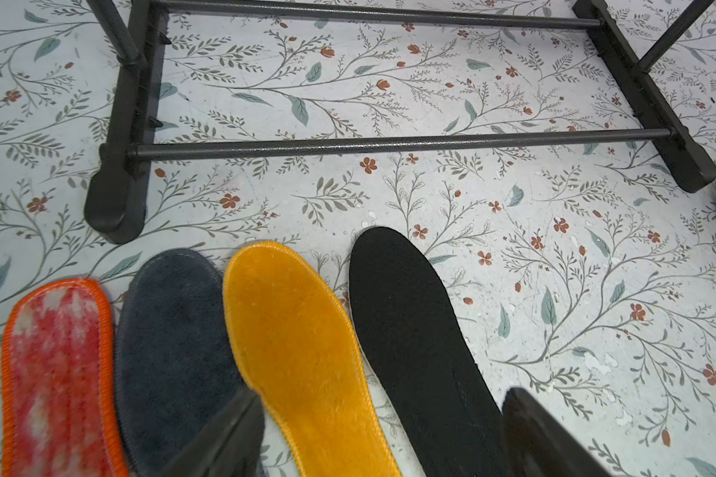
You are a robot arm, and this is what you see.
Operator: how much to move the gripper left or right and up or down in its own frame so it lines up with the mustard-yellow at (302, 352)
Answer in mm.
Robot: left by 62, down by 89
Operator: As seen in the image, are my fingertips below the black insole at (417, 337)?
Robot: yes
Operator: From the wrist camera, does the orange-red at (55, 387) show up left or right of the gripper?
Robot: left
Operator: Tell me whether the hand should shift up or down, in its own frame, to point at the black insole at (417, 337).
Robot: down
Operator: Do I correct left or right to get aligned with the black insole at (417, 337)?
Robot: right
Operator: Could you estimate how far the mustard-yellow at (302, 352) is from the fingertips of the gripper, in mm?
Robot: 148
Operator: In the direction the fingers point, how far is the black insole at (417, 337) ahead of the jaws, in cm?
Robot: 11.8
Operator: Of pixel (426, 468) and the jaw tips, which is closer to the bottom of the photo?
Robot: pixel (426, 468)
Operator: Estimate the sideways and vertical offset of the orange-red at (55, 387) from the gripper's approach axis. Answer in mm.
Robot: left by 206, down by 86
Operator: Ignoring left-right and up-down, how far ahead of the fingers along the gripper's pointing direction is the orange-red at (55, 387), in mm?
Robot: 71
